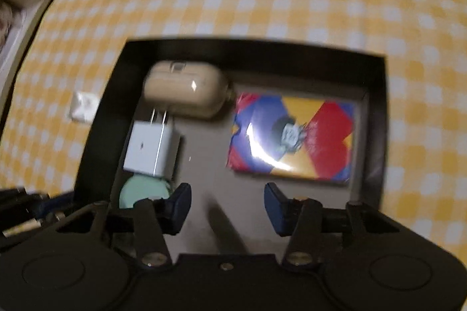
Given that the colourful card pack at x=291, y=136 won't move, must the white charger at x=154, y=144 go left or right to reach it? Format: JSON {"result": "right"}
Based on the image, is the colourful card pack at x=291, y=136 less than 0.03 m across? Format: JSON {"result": false}
